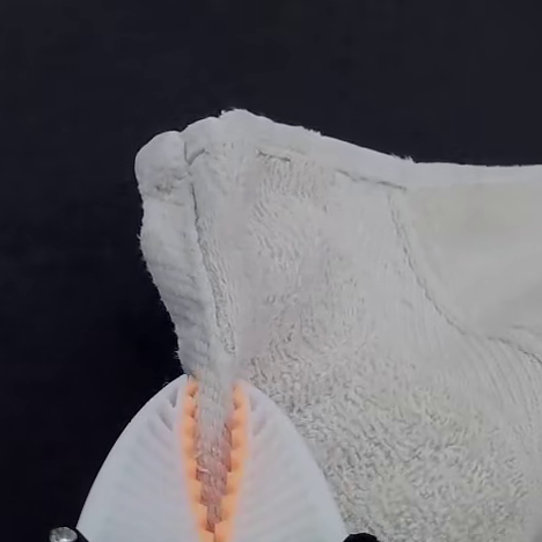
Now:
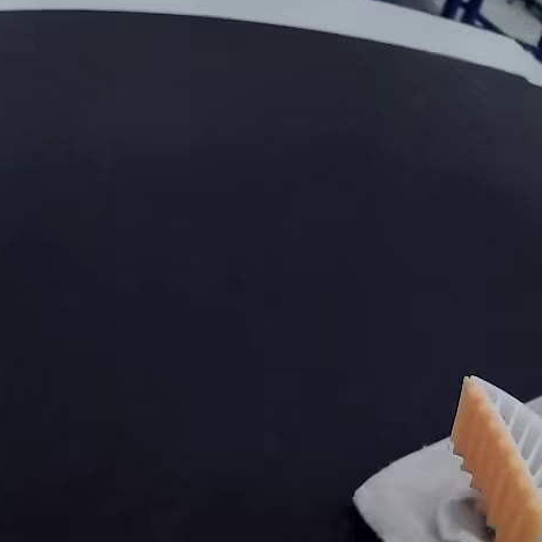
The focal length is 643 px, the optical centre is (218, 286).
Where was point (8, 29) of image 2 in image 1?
out of view
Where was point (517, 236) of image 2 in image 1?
out of view
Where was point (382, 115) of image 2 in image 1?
out of view
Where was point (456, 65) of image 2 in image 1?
out of view
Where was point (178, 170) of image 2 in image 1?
out of view
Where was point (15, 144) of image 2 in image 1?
out of view
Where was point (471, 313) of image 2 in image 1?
out of view
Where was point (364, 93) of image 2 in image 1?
out of view
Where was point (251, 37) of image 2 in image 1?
out of view
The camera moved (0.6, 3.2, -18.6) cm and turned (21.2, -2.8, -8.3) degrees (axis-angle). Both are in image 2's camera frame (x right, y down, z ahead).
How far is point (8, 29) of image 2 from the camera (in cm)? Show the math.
Same point in image 1: out of view, so can't triangulate
Depth by eye ≈ 59.4 cm
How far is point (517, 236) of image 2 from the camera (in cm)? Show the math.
Same point in image 1: out of view, so can't triangulate
Depth by eye ≈ 51.9 cm
